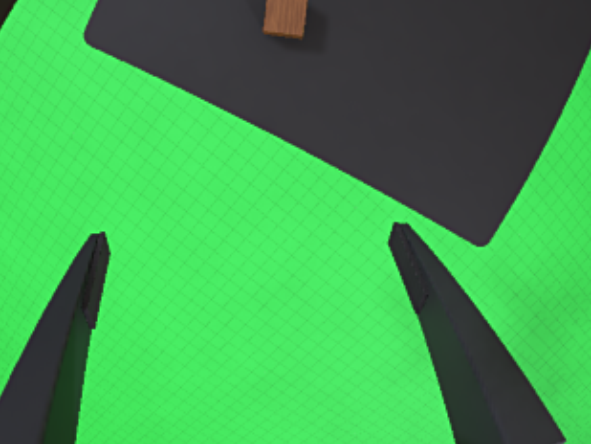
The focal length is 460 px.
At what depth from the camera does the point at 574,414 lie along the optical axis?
19.86 inches

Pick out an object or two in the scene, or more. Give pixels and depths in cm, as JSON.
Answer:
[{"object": "cube", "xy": [285, 16], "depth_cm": 31.8}]

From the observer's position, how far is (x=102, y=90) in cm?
36.1

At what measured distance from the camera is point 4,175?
15.07 inches

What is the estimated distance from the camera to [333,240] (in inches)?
16.20

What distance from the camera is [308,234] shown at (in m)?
0.409

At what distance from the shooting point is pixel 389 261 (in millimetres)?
420

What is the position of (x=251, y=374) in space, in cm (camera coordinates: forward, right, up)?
(45.9, -4.3, -16.0)

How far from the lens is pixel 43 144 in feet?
1.229

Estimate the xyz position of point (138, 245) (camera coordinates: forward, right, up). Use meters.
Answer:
(0.410, -0.147, -0.024)

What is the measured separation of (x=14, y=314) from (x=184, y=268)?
21.8 cm

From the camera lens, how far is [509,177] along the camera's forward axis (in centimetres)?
39.6
